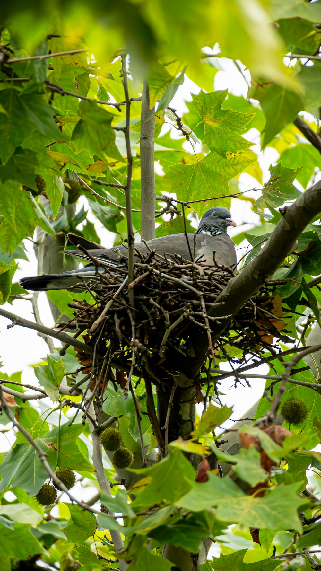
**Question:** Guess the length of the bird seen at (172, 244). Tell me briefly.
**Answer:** Roughly 0.4 m.

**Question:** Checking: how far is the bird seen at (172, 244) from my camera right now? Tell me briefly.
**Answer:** Looks like 1.2 m.

